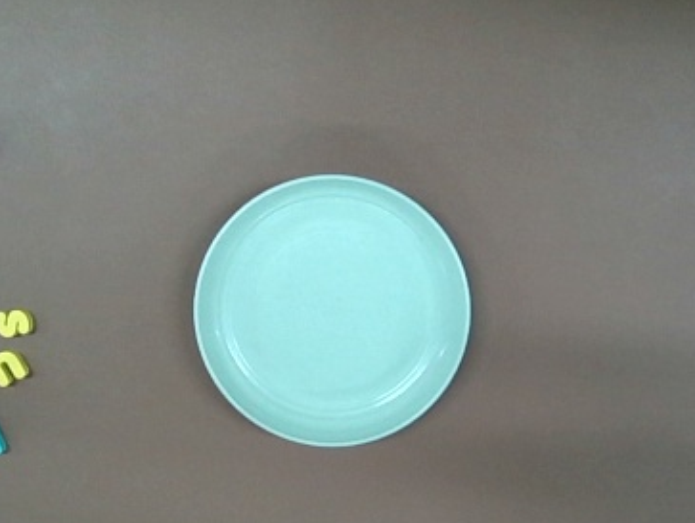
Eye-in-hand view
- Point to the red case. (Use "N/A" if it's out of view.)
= N/A
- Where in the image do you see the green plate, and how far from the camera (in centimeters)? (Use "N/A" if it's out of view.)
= <332, 313>, 55.4 cm
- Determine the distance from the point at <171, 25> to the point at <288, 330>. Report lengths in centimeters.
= 23.2
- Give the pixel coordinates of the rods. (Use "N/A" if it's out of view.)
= N/A
